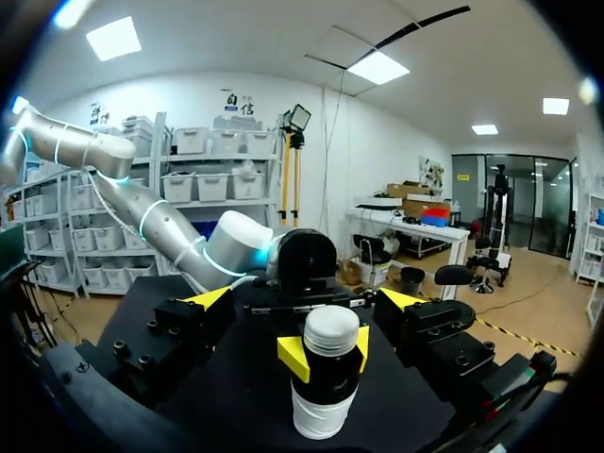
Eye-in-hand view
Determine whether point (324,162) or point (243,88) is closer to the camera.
Point (243,88)
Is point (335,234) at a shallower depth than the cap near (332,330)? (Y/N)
N
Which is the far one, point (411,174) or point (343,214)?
Point (411,174)
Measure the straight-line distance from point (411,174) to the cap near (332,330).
3.79 meters
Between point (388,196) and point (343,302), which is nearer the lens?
Point (343,302)
